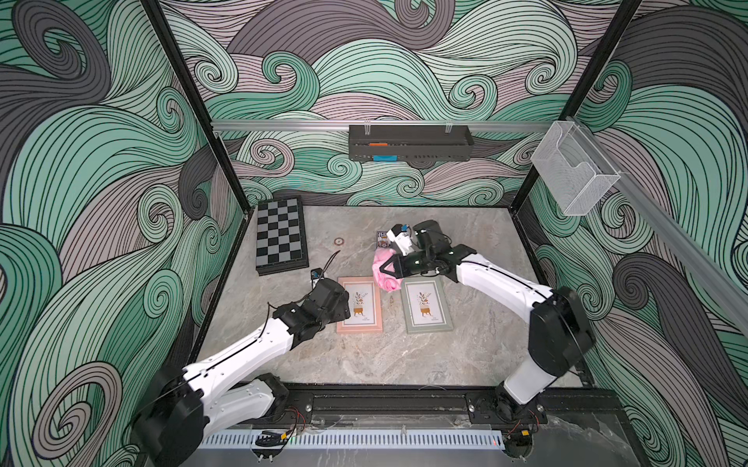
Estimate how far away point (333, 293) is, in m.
0.639
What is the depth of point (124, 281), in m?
0.650
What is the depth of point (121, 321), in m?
0.644
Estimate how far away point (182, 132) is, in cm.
86.1
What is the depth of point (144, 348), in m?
0.710
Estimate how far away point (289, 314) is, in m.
0.583
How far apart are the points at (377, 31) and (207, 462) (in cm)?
153.9
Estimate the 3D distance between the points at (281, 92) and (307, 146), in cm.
20.5
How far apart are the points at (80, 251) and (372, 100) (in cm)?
82.2
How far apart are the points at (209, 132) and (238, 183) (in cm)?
23.6
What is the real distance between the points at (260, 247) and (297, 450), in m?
0.640
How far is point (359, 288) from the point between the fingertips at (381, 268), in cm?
17.7
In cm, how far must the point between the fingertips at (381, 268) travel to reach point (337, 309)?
18.1
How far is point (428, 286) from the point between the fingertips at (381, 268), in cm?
22.3
